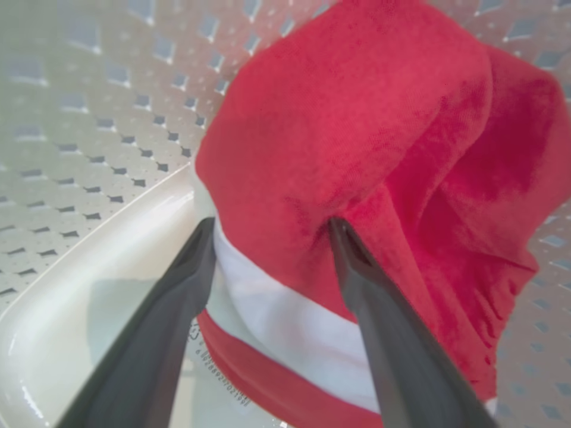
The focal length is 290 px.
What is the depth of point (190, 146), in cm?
12.6
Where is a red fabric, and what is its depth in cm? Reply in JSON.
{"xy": [392, 128], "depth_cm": 8.8}
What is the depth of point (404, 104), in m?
0.085
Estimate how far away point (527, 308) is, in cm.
13.9
